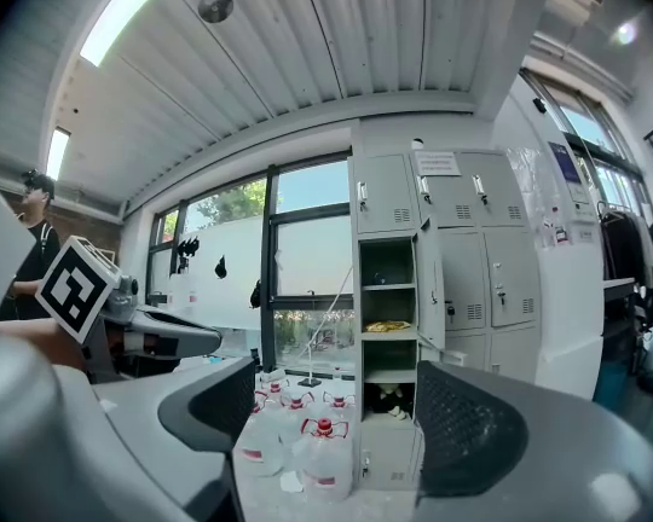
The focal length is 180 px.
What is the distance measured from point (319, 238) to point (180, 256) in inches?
80.96

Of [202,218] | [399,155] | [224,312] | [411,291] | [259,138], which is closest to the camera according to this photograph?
[399,155]

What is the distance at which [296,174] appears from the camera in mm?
1909

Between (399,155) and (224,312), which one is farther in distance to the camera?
(224,312)

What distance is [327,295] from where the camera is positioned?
1.516 metres

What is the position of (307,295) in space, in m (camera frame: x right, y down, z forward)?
(-0.165, 0.300, 1.569)

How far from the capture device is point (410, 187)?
0.780 m

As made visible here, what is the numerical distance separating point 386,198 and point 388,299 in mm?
630

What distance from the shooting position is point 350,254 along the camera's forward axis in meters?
1.566

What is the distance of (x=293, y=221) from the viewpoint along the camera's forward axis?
69.29 inches

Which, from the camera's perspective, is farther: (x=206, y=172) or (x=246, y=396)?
(x=206, y=172)

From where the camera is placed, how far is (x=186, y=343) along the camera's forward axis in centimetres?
15.3

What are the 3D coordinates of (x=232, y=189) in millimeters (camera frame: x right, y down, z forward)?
(-1195, -925, 2143)

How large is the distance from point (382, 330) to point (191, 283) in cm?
156.1

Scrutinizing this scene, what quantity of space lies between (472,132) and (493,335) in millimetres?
1633

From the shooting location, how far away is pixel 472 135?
44.36 inches

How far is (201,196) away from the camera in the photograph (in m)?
2.290

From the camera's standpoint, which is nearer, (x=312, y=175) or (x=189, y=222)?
(x=312, y=175)

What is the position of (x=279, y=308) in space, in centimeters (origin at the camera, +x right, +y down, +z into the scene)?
(-43.2, 43.6, 162.4)

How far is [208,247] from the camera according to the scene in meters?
2.087

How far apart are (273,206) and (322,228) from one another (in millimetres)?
608

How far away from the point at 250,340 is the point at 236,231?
47.58 inches

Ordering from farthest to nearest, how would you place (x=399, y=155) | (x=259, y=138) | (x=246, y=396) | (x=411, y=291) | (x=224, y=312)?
(x=224, y=312) > (x=259, y=138) > (x=411, y=291) > (x=399, y=155) > (x=246, y=396)
